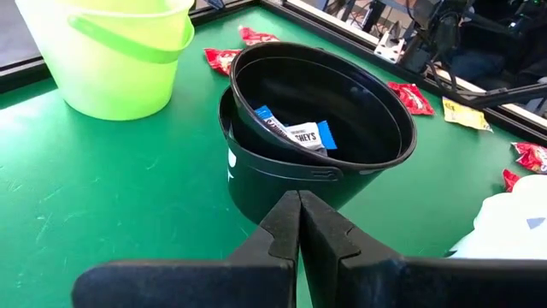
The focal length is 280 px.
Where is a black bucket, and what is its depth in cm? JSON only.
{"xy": [289, 77], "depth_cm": 26.6}
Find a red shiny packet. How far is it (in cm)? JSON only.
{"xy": [408, 93], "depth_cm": 49.7}
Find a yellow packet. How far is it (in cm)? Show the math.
Position in the image: (460, 115)
Opposite edges: (443, 108), (489, 126)
Span in the image = sqrt((489 - 443)^2 + (126 - 108)^2) = 49 px
Physical span ≈ 8.8 cm
Depth = focal length * physical span / span in the image = 280 * 8.8 / 49 = 50.3 cm
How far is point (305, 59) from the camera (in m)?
0.259
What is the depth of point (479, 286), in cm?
3.6
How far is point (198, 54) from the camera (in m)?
0.413
